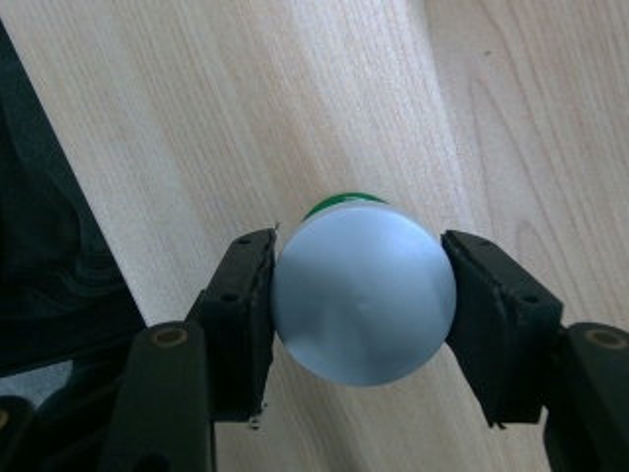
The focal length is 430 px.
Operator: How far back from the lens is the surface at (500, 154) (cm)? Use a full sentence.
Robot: The range from the camera to the surface at (500, 154) is 13.7 centimetres.
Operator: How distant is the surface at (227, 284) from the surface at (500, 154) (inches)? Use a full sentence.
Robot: The direct distance between the surface at (500, 154) and the surface at (227, 284) works out to 4.0 inches.
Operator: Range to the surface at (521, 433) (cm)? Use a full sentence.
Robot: The surface at (521, 433) lies at roughly 15.3 centimetres from the camera.
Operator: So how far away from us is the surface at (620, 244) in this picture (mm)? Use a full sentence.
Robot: From the lens, the surface at (620, 244) is about 140 millimetres away.
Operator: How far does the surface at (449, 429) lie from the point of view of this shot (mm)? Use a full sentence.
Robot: The surface at (449, 429) appears at a camera distance of 154 millimetres.
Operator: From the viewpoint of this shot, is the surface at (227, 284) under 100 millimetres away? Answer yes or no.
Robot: yes
